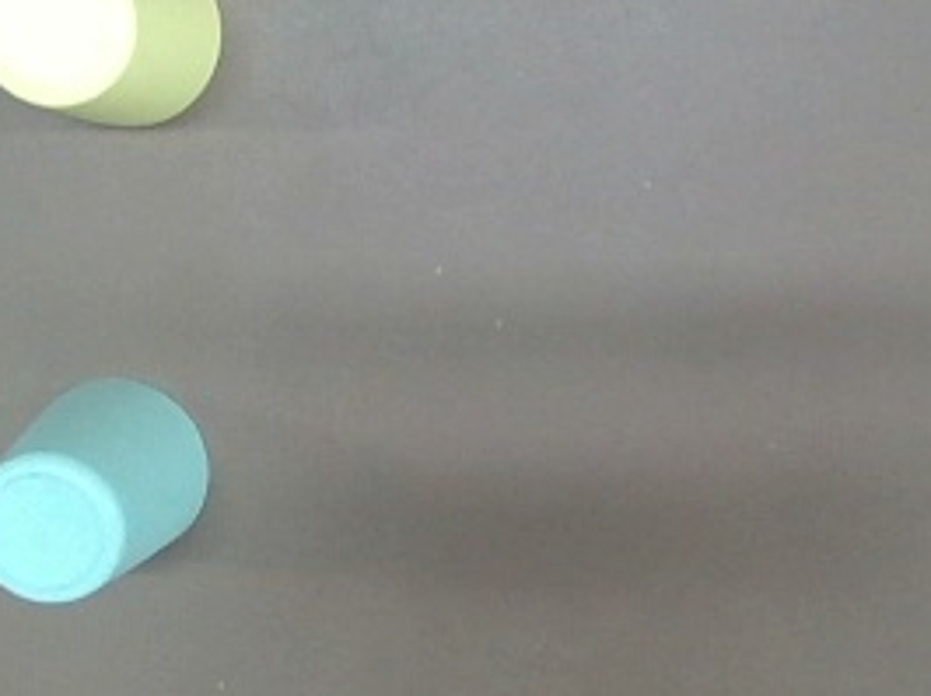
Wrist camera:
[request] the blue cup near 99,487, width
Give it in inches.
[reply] 2.5 inches
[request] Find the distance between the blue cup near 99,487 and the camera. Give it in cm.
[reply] 48.1 centimeters
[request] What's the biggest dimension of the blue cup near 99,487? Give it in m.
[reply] 0.097 meters
